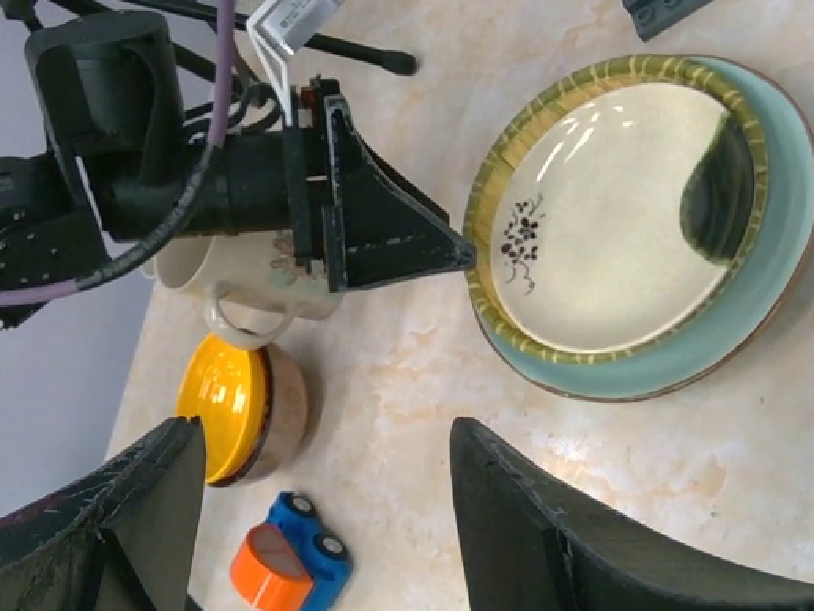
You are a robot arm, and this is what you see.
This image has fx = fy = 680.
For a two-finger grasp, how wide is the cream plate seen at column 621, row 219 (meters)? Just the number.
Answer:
0.143
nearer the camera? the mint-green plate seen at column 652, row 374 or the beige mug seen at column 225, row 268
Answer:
mint-green plate
